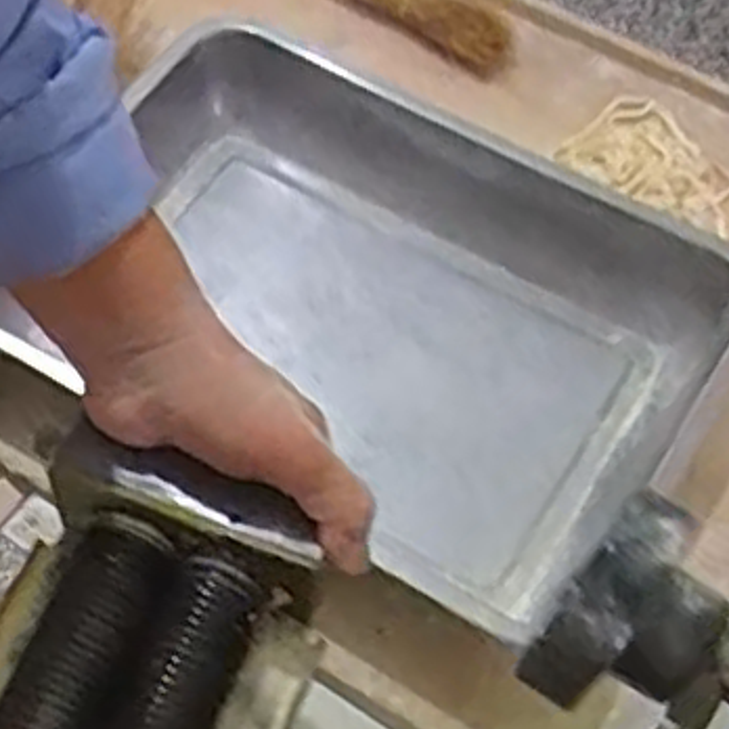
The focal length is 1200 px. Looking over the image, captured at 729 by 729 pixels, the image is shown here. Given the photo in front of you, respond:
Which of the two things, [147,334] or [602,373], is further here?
[602,373]

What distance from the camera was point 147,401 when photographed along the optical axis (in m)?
0.431

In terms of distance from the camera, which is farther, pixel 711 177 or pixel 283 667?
pixel 711 177

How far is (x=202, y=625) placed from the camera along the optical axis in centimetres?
43.1

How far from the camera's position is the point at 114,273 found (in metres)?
0.420

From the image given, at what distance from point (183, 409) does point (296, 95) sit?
41.6cm

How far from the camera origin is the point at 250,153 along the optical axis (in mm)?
811

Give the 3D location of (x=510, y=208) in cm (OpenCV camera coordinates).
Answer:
(8.8, -9.5, 77.8)

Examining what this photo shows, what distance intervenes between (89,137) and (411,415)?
0.351 meters

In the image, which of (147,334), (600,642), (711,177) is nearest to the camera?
(600,642)

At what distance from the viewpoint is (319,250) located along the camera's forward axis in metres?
0.778

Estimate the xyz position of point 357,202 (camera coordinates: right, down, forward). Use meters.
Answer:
(-0.007, -0.104, 0.805)

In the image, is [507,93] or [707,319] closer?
[707,319]

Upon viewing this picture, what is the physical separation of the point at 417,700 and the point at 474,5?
49.9 cm

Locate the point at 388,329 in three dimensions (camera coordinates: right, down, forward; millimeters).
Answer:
(13, -20, 749)

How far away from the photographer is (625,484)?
2.250ft

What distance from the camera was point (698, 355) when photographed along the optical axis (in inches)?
28.91

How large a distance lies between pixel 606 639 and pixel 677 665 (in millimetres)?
23

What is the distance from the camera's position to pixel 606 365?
760mm

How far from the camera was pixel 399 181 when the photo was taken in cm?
80.0

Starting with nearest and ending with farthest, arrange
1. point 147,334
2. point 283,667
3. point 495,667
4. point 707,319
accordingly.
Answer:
point 147,334 → point 283,667 → point 495,667 → point 707,319

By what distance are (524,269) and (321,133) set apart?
15.8 centimetres

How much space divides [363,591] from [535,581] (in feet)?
0.321
